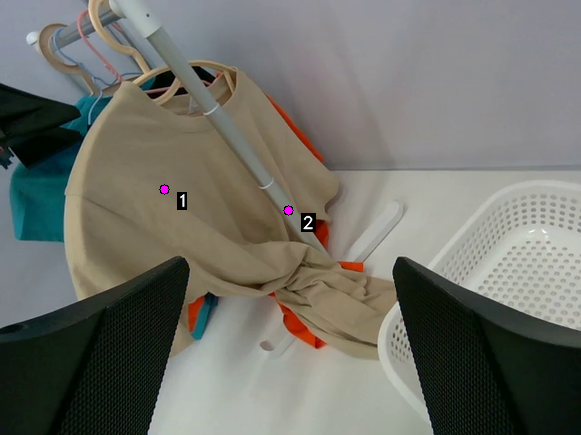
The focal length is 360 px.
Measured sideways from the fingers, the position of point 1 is 13.6 centimeters to the left.
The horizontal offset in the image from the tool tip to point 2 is 0.4 centimeters to the left.
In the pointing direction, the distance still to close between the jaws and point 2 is 25.6 centimeters.
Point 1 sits 38.4 centimeters from the camera.
